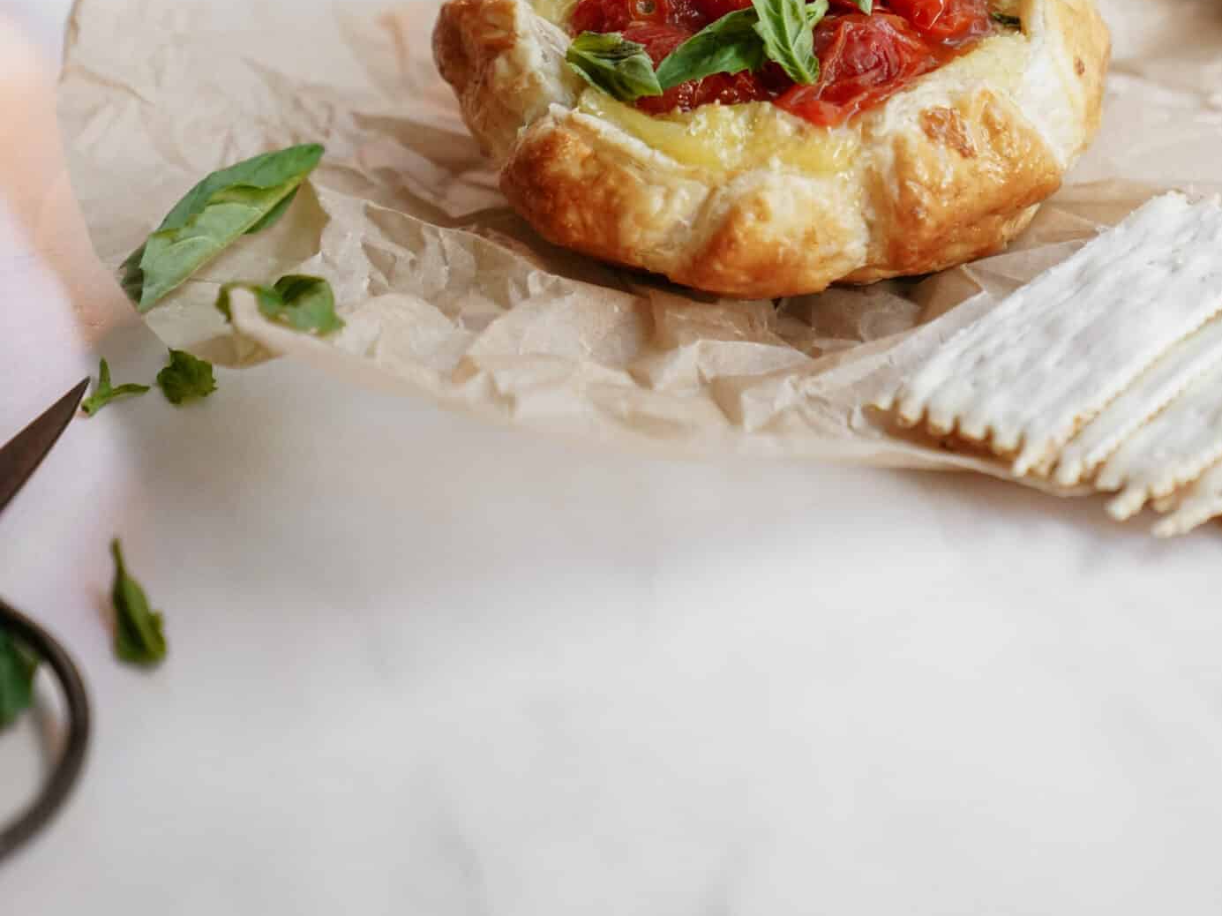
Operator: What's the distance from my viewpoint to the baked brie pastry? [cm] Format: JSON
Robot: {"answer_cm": 63.8}
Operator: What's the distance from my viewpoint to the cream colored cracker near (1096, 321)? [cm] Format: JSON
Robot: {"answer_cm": 60.4}
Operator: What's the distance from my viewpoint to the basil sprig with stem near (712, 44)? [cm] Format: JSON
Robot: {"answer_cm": 63.5}
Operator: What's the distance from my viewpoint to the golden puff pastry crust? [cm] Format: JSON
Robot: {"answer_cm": 63.0}
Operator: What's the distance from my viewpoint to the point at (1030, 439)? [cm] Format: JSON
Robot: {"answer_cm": 58.0}
